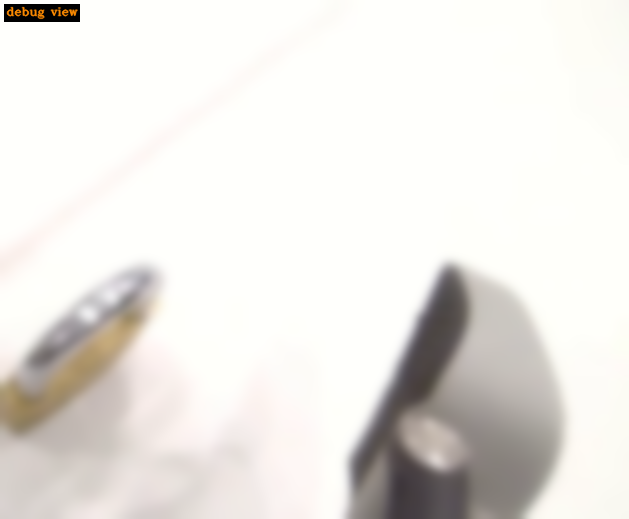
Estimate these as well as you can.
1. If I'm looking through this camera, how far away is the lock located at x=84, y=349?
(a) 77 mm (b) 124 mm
b
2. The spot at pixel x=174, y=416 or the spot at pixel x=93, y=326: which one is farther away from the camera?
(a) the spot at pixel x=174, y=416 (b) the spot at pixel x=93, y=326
a
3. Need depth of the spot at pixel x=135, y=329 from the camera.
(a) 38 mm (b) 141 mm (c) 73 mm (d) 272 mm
b
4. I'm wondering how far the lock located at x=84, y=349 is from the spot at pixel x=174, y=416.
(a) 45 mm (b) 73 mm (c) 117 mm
a
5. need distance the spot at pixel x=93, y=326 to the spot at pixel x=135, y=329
21 mm.
